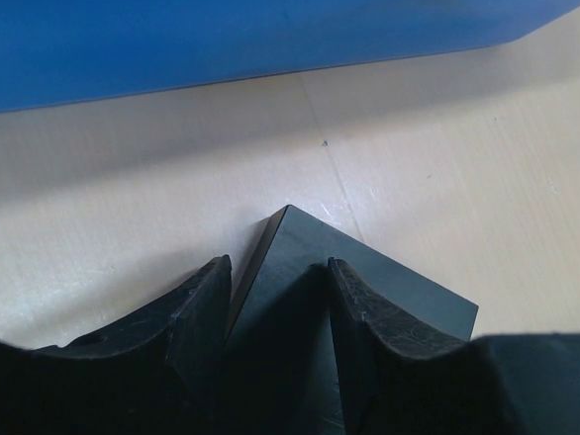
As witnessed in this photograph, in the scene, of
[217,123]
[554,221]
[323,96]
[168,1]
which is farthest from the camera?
[554,221]

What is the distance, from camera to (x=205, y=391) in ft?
0.358

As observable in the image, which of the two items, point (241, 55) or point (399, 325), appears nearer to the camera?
point (399, 325)

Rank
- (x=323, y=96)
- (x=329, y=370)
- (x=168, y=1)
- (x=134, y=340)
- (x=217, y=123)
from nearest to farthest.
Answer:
(x=134, y=340)
(x=168, y=1)
(x=329, y=370)
(x=217, y=123)
(x=323, y=96)

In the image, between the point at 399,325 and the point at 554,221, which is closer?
the point at 399,325

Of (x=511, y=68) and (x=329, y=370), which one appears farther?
(x=511, y=68)

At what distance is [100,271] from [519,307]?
0.207 metres

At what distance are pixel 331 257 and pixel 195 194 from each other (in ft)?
0.202

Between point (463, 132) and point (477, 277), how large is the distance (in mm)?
80

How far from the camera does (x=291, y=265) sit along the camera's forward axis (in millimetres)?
139

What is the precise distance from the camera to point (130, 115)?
158mm

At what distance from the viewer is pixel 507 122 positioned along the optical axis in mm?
229

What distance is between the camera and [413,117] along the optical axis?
0.206 metres

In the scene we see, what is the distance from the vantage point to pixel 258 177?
171mm

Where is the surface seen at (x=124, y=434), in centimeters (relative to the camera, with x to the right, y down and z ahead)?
(-2.8, 3.6, 6.3)

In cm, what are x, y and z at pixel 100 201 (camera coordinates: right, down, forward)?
(-7.2, -0.6, 14.8)

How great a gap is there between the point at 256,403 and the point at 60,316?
3.00 inches

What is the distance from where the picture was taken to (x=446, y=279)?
0.638 ft

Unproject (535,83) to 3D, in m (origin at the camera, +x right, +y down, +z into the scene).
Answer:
(0.157, -0.086, 0.244)

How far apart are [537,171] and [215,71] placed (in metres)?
0.198

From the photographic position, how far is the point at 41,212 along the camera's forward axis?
5.55 inches

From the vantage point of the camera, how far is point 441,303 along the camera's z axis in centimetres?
15.9

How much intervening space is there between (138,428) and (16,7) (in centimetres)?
9.1
